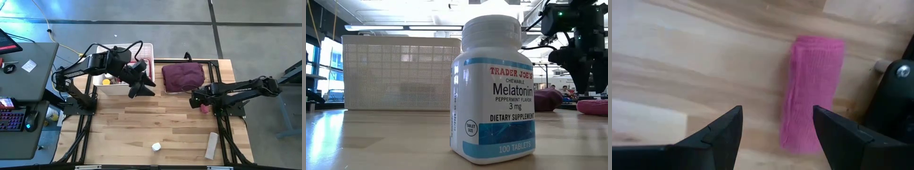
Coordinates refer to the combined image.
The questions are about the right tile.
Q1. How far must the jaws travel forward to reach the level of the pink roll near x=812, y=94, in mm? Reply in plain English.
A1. Ignoring sideways offset, the pink roll near x=812, y=94 is ahead of the fingertips along the approach axis by 35 mm.

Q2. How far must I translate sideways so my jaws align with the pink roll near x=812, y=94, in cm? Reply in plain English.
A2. The lateral offset of the pink roll near x=812, y=94 from the gripper fingertips is 3.3 cm right.

